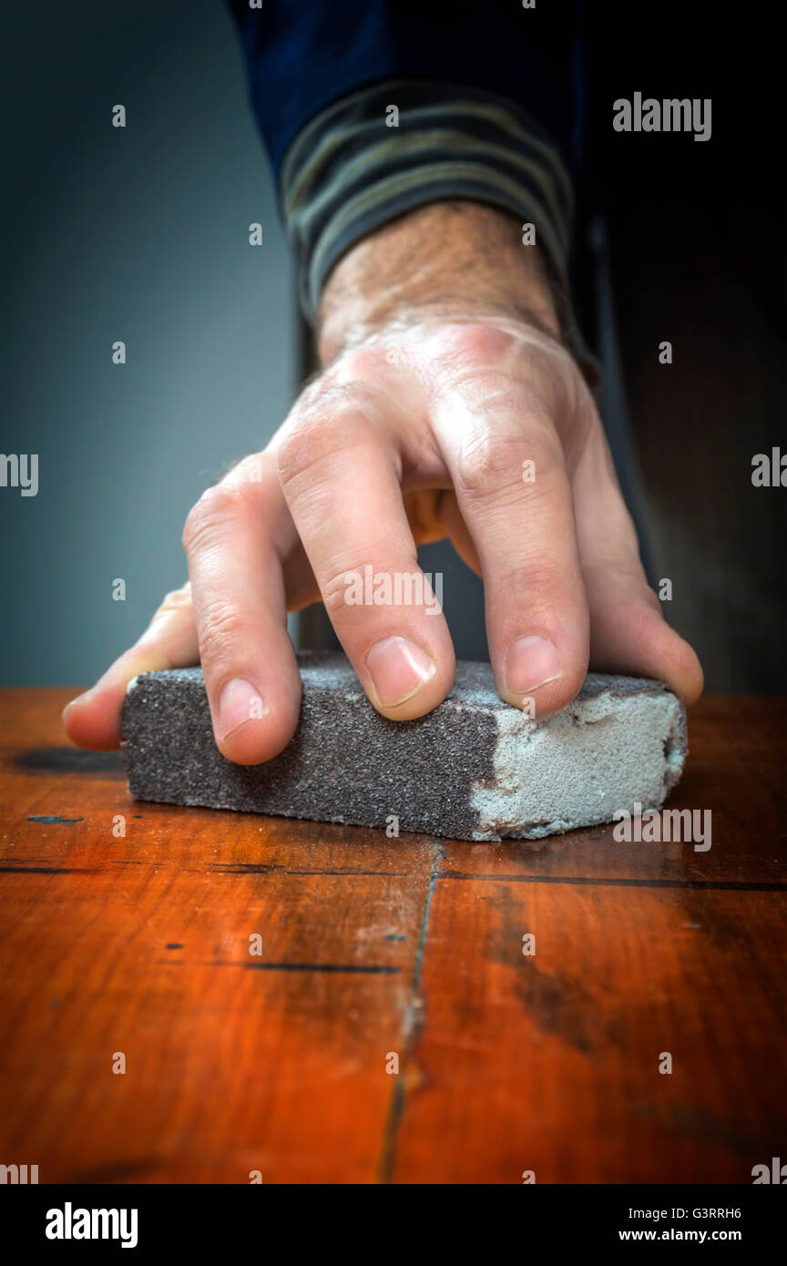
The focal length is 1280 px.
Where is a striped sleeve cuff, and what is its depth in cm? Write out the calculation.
Pixel: (419, 171)
Opposite edges: (285, 161), (571, 194)
Size in the image = sqrt((571 - 285)^2 + (194 - 161)^2) = 288 px
Actual size: about 8.0 cm
Depth = focal length * actual size / size in the image = 1280 * 8.0 / 288 = 35.6 cm
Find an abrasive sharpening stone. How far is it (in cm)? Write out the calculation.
Pixel: (419, 757)
Opposite edges: (127, 750), (681, 761)
Size in the image = sqrt((681 - 127)^2 + (761 - 750)^2) = 554 px
Actual size: about 11.0 cm
Depth = focal length * actual size / size in the image = 1280 * 11.0 / 554 = 25.4 cm
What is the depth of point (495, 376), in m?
0.278
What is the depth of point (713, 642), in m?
0.476
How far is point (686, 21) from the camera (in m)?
0.415
